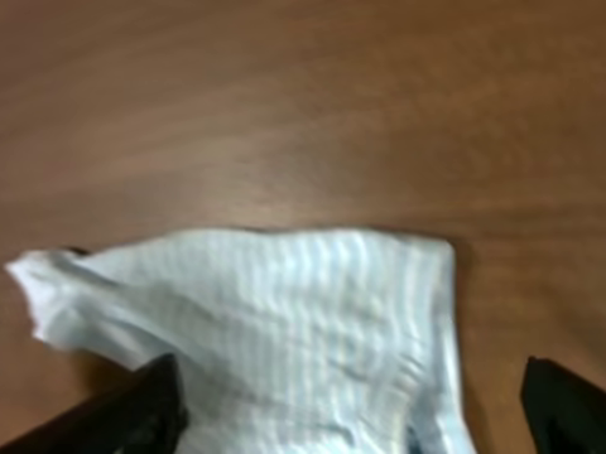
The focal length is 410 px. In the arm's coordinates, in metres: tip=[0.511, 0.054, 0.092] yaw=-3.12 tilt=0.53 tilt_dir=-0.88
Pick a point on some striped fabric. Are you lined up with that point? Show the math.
Striped fabric: pixel (299, 319)
Where the gripper would land: (437, 297)
Gap right in the image ≈ -0.072 m
Gap up in the image ≈ -0.017 m
Image right, in the arm's axes = (cos(yaw), sin(yaw)) = (cos(-3.12), sin(-3.12)) = (-1.000, -0.022)
Image up, in the arm's axes = (-sin(yaw), cos(yaw)) = (0.022, -1.000)
Move = gap right * image right + gap up * image up = -0.072 * (-1.000, -0.022) + (-0.017) * (0.022, -1.000) = (0.072, 0.019) m
New position = tip + move = (0.511, 0.054) + (0.072, 0.019) = (0.583, 0.073) m
Length of the move = sqrt(0.072^2 + 0.019^2) = 0.074 m
Lined up (within 0.02 m)? 0.074 >= 0.02, so no
